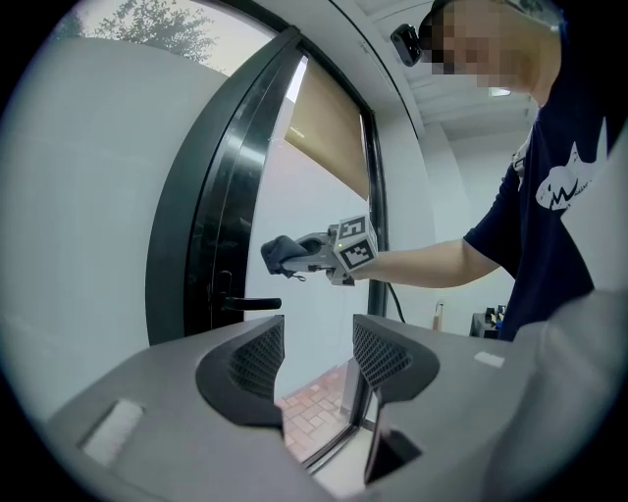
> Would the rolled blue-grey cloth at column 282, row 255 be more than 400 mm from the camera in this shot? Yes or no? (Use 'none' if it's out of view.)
no
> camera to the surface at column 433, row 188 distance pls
1070 mm
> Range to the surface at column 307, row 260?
286 mm
